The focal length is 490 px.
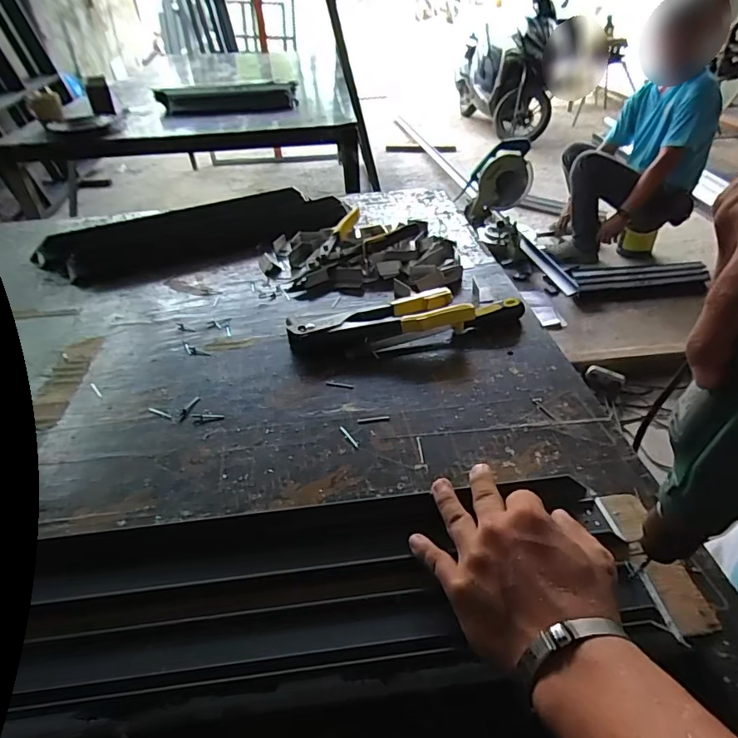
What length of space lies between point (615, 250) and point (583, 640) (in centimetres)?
259.0

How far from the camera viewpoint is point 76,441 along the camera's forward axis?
0.54 m

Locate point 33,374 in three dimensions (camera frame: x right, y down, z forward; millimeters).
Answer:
(-445, 7, 649)

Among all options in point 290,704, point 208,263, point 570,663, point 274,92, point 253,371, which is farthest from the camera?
point 274,92

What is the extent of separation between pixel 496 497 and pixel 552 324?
6.179 feet

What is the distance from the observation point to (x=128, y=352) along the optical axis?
0.68 metres

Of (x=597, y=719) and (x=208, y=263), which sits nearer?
(x=597, y=719)

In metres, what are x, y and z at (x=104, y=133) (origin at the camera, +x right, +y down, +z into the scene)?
(-0.951, -0.847, 1.758)

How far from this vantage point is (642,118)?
2328 millimetres

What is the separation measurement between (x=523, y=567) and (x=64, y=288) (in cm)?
88.6

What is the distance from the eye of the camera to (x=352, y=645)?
308mm

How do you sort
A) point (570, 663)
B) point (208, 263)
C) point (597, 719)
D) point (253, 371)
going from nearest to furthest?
point (597, 719)
point (570, 663)
point (253, 371)
point (208, 263)

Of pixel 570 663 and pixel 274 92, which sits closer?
pixel 570 663

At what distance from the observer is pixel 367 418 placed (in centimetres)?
54.8

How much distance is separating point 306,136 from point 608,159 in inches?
60.17

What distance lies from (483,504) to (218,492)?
0.877 ft

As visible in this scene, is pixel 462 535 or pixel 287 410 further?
pixel 287 410

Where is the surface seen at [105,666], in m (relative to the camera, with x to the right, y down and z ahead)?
(-0.165, 0.187, 0.307)

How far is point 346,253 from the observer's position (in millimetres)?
834

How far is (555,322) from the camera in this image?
2092 mm

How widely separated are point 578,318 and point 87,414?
1991mm

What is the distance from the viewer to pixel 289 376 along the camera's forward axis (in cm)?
61.7

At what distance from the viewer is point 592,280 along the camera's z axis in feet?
7.57
